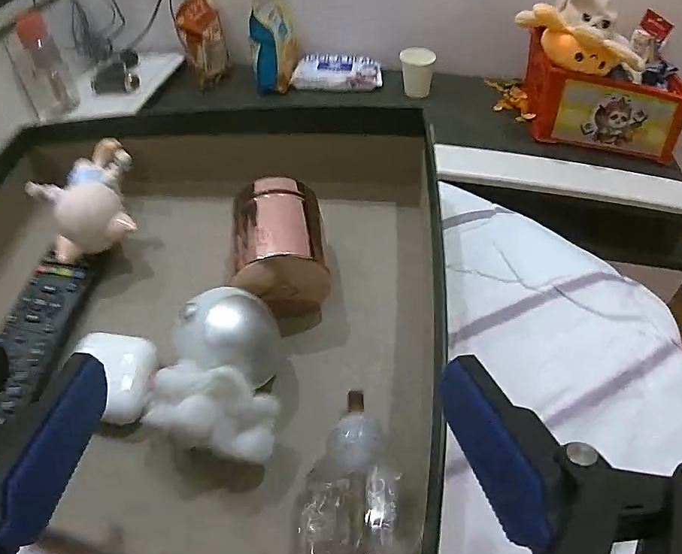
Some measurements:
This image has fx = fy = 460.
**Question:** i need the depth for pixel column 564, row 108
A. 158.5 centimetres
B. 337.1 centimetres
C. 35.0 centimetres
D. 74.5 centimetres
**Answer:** D.

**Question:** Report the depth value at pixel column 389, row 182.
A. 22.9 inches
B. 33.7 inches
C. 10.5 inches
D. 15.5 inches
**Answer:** C.

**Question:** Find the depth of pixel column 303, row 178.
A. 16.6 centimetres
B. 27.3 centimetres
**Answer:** B.

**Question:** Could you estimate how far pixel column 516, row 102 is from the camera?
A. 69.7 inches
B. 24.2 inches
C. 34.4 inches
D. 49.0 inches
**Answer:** C.

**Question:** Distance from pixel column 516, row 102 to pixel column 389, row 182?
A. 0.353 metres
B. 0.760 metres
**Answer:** B.

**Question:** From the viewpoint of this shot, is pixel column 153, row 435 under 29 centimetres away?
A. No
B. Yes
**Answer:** B.

